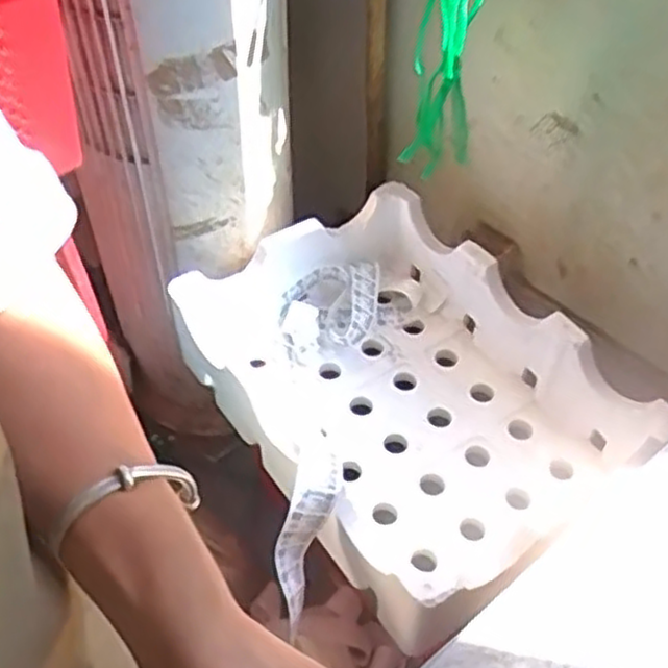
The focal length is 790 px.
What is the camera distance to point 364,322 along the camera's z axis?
1246 mm

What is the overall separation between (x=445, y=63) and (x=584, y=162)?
0.26 m

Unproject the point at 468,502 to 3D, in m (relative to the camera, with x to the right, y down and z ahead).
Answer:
(0.182, 0.232, 1.065)

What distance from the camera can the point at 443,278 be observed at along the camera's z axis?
125.7 cm

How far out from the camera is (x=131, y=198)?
1.15m

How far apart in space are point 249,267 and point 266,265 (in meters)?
0.03

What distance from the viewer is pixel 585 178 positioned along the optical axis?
3.737ft

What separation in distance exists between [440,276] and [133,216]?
1.580ft

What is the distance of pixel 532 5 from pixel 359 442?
0.63m

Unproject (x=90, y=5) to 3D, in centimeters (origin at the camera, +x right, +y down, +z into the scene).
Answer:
(-29.1, -38.7, 95.0)

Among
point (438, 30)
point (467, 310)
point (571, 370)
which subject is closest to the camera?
point (438, 30)

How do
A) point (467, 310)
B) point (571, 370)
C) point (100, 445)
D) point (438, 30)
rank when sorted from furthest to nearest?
point (467, 310), point (571, 370), point (438, 30), point (100, 445)

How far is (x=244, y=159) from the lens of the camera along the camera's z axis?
1148 mm

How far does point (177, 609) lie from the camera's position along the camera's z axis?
0.27 meters

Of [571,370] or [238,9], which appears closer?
[238,9]

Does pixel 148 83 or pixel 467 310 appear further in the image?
pixel 467 310

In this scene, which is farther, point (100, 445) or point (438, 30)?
point (438, 30)

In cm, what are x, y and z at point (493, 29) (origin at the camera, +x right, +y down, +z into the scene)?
(22.7, -43.5, 118.4)

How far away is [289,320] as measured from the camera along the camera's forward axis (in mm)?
1250

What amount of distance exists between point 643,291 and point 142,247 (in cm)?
74.3

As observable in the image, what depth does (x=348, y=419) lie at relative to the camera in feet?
3.83

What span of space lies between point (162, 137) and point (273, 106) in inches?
6.52

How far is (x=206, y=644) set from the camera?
10.50 inches
